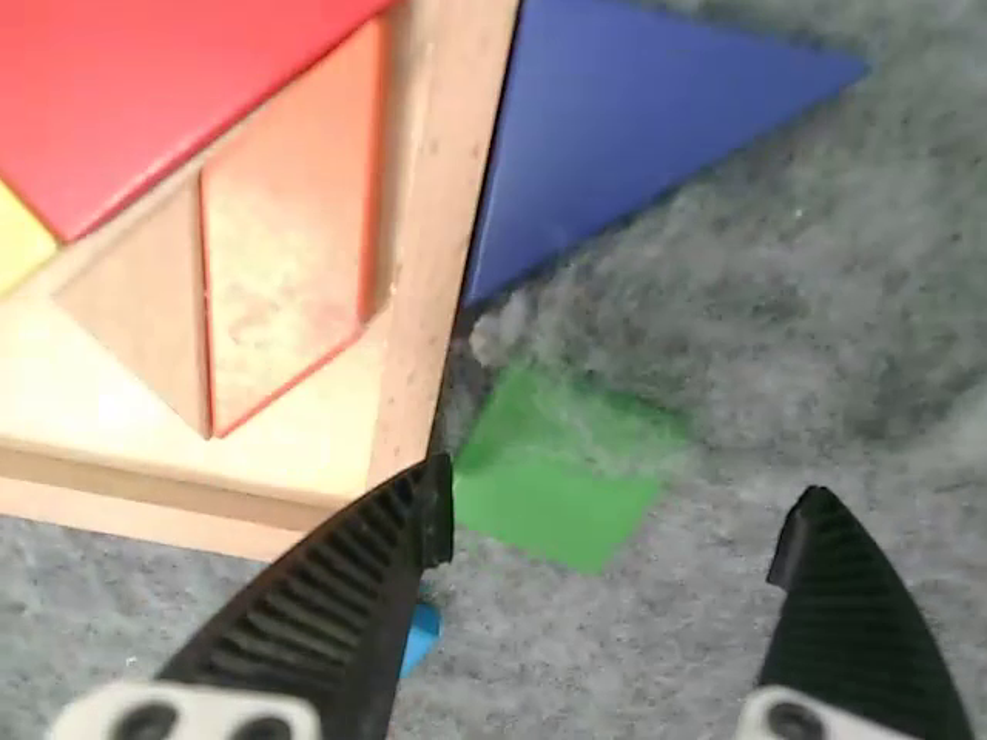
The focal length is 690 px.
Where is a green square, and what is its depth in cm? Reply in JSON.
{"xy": [565, 470], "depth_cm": 13.0}
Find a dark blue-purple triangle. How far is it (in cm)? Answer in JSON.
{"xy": [633, 108], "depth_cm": 10.1}
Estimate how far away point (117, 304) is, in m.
0.115
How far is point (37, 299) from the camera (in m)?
0.122
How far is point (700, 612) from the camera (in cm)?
15.6
